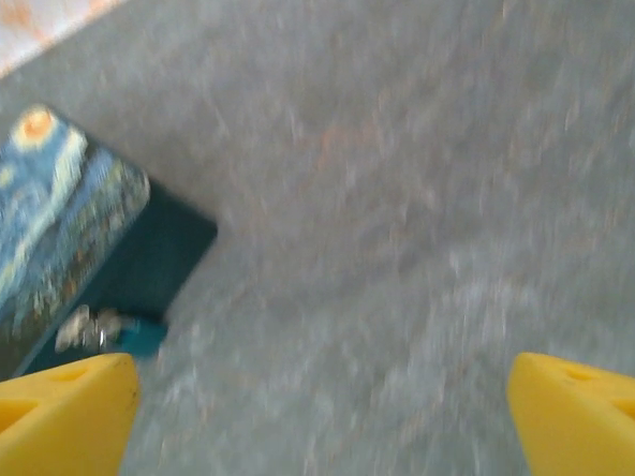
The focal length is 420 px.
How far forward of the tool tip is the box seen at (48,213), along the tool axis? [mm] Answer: Roughly 140 millimetres.
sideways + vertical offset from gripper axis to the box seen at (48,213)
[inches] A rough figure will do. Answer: 6 inches left; 1 inch down.
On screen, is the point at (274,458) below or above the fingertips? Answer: In the picture, the point at (274,458) is below the fingertips.
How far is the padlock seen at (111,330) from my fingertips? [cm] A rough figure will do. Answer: Roughly 19 centimetres.
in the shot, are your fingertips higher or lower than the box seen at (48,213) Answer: In the shot, the fingertips appear lower than the box seen at (48,213).
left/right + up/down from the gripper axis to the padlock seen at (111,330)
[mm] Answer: 119 millimetres left; 90 millimetres down.
